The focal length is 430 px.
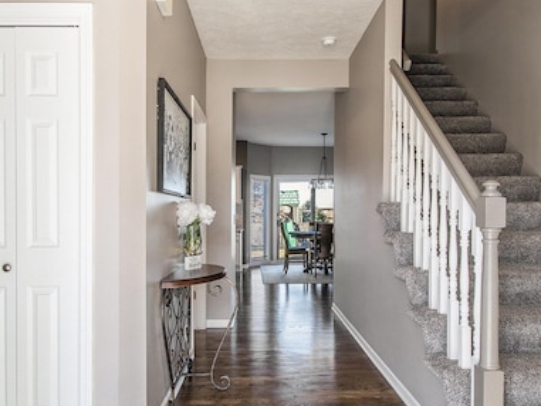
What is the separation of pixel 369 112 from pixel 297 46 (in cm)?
102

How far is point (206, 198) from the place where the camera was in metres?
4.37

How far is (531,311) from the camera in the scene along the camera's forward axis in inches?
92.6

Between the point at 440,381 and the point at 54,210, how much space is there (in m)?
2.06

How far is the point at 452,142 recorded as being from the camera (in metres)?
3.53

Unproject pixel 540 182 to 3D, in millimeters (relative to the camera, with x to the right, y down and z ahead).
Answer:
(1945, -146, 3146)

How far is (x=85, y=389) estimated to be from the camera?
78.3 inches

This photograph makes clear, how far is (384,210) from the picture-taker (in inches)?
120

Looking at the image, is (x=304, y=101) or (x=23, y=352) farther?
(x=304, y=101)

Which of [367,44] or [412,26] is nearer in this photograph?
[367,44]

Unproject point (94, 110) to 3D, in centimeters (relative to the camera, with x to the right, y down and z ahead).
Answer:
(-83, -43, 203)

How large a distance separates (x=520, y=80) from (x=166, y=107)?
2717mm

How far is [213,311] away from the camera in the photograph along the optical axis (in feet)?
14.6

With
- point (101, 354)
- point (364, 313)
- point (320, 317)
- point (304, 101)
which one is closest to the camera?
point (101, 354)

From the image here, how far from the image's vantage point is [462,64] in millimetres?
4351

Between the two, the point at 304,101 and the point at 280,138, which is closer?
the point at 304,101

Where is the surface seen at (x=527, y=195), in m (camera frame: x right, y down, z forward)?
(1.84, -0.05, 3.13)

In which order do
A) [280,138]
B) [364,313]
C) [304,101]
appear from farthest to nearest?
[280,138] > [304,101] > [364,313]

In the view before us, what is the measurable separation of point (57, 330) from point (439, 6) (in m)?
4.97

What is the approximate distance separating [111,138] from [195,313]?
2.60m

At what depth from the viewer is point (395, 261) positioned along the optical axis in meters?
2.86

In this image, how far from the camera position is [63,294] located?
79.5 inches

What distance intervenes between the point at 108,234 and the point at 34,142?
56cm
